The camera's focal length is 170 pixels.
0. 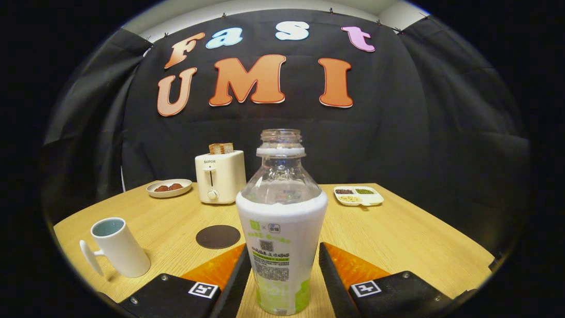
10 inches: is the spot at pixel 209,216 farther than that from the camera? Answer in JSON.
{"estimate": true}
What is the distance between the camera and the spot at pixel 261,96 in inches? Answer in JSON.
{"estimate_in": 26.4}
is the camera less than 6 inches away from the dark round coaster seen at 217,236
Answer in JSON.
{"estimate": false}
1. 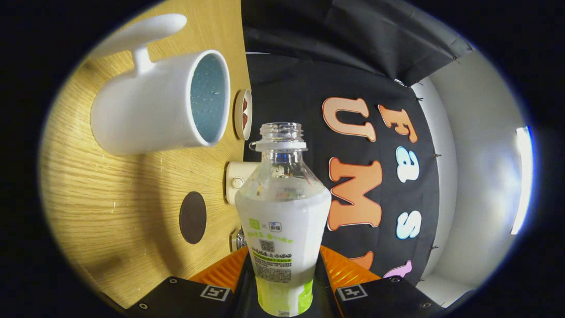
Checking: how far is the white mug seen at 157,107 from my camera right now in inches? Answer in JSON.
{"estimate_in": 2.2}
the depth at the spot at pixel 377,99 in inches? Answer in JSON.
{"estimate_in": 37.0}
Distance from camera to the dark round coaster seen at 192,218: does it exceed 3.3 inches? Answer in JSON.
{"estimate": true}
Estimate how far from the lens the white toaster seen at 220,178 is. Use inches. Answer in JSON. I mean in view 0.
{"estimate_in": 17.0}
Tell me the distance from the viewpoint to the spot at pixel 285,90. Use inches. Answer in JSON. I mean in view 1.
{"estimate_in": 32.7}
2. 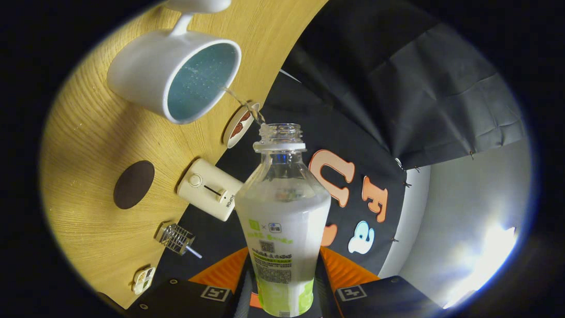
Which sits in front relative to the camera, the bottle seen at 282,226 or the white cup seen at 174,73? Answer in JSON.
{"estimate": "white cup"}
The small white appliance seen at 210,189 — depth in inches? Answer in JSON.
{"estimate_in": 14.2}
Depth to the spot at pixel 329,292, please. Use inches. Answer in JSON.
{"estimate_in": 2.4}
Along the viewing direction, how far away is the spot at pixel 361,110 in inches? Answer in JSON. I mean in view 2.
{"estimate_in": 40.7}
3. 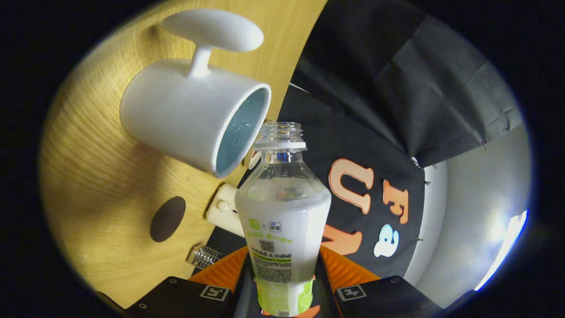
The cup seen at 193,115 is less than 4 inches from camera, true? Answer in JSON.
{"estimate": true}
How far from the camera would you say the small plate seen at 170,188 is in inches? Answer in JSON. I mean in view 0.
{"estimate_in": 21.0}
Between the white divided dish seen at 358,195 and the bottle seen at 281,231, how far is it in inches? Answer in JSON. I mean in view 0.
{"estimate_in": 18.3}
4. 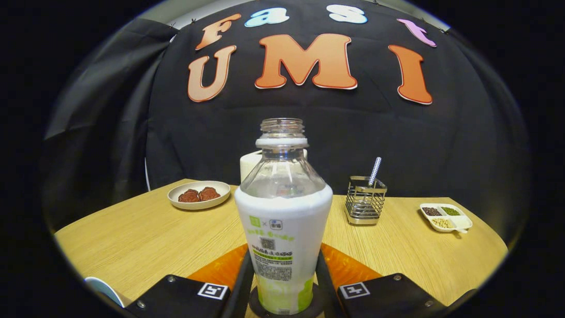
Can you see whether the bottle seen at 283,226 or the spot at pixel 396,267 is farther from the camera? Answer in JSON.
{"estimate": "spot at pixel 396,267"}
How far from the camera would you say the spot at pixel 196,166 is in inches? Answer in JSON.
{"estimate_in": 27.5}
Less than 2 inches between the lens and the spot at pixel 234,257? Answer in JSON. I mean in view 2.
{"estimate": false}
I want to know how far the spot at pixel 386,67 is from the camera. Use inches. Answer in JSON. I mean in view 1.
{"estimate_in": 38.5}
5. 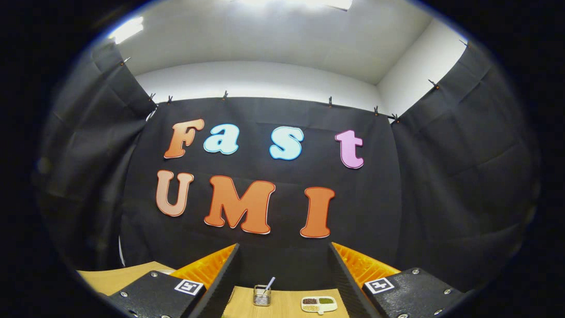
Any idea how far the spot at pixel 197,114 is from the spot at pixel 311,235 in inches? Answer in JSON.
{"estimate_in": 47.5}
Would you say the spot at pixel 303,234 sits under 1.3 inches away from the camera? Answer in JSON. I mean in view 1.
{"estimate": false}
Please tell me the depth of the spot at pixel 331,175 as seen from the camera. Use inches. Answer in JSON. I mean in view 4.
{"estimate_in": 20.5}
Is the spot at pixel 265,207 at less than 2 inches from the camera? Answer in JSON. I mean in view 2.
{"estimate": false}
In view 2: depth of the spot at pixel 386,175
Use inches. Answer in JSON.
{"estimate_in": 46.0}
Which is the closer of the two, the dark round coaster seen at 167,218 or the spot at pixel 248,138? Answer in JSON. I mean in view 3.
{"estimate": "spot at pixel 248,138"}
